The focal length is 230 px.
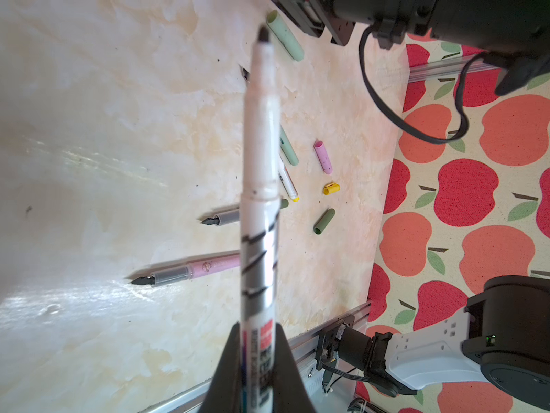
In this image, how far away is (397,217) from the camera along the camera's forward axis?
0.793 meters

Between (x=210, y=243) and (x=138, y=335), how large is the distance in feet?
0.267

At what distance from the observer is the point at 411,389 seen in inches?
16.02

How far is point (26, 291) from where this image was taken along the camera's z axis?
108 millimetres

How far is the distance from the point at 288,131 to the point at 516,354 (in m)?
0.292

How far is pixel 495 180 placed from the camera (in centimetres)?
68.4

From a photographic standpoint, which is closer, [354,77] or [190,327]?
[190,327]

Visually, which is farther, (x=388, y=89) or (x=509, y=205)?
(x=509, y=205)

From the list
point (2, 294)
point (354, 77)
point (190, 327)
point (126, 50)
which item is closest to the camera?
point (2, 294)

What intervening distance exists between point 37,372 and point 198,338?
0.112m

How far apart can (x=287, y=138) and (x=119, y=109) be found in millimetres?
184

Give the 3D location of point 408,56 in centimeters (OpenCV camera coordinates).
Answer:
(42.5, -45.1, 77.3)

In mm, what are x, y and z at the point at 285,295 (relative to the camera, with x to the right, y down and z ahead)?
(13, 115, 326)

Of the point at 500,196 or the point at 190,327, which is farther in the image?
the point at 500,196

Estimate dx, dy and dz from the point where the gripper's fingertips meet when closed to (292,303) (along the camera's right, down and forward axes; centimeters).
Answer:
(3.3, 8.3, 25.1)

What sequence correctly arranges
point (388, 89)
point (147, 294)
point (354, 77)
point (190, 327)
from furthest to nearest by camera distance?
point (388, 89), point (354, 77), point (190, 327), point (147, 294)

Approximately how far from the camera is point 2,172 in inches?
3.75

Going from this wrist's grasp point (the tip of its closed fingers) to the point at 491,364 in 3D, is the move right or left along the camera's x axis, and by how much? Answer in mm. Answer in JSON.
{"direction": "right", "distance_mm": 209}

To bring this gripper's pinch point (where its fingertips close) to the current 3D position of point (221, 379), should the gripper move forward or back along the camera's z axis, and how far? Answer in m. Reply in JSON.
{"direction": "back", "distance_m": 0.030}

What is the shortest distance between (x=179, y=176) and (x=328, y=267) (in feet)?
1.142

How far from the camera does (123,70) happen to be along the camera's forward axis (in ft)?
0.424

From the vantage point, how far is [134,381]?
162 mm

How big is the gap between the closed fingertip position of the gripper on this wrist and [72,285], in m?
0.111

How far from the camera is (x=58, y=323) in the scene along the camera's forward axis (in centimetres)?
12.0

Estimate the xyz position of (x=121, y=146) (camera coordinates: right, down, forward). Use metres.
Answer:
(-0.095, -0.035, 0.134)

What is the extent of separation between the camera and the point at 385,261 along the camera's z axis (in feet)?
2.590

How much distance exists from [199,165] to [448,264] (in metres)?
0.782
